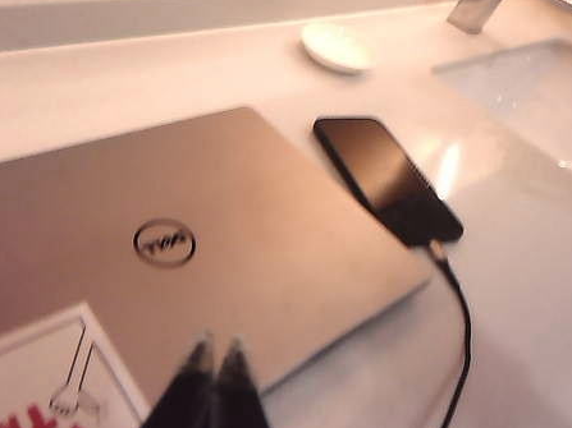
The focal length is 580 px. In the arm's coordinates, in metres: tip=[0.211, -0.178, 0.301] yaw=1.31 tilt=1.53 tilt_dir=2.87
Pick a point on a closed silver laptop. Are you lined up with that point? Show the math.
Closed silver laptop: at (111, 245)
Going straight down, the gripper lands: below the picture
Gap right in the picture ~ -0.051 m
Gap up in the picture ~ 0.211 m
Picture right, in the arm's axes = (cos(yaw), sin(yaw)) = (cos(1.31), sin(1.31)) = (0.258, 0.966)
Picture up, in the arm's axes = (-sin(yaw), cos(yaw)) = (-0.966, 0.258)
Move = gap right * picture right + gap up * picture up = -0.051 * (0.258, 0.966) + 0.211 * (-0.966, 0.258) = (-0.217, 0.005) m
Target = tip + move = (0.211, -0.178) + (-0.217, 0.005) = (-0.006, -0.173) m
Length of the move = sqrt((-0.217)**2 + 0.005**2) = 0.217 m
Lined up (within 0.02 m)? 0.217 >= 0.02, so no
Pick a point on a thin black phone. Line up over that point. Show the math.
Thin black phone: at (388, 179)
Going straight down, the gripper lands: below the picture
Gap right in the picture ~ 0.159 m
Gap up in the picture ~ 0.362 m
Picture right, in the arm's axes = (cos(yaw), sin(yaw)) = (cos(1.31), sin(1.31)) = (0.258, 0.966)
Picture up, in the arm's axes = (-sin(yaw), cos(yaw)) = (-0.966, 0.258)
Move = gap right * picture right + gap up * picture up = 0.159 * (0.258, 0.966) + 0.362 * (-0.966, 0.258) = (-0.309, 0.247) m
Target = tip + move = (0.211, -0.178) + (-0.309, 0.247) = (-0.098, 0.069) m
Length of the move = sqrt((-0.309)**2 + 0.247**2) = 0.396 m
Lined up before the move (within 0.02 m)? 0.396 >= 0.02, so no
